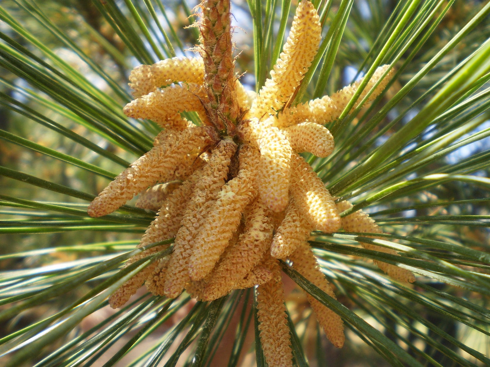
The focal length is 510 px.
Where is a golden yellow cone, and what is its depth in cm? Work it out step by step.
Pixel: (321, 282)
Edges: (300, 245), (341, 347)
Apparent span = sqrt((341 - 300)^2 + (347 - 245)^2) = 110 px
Real span: about 2.5 cm
Depth = focal length * real span / apparent span = 510 * 2.5 / 110 = 11.6 cm
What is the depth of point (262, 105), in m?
0.114
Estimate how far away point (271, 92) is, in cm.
11.1
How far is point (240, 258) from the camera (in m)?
0.102
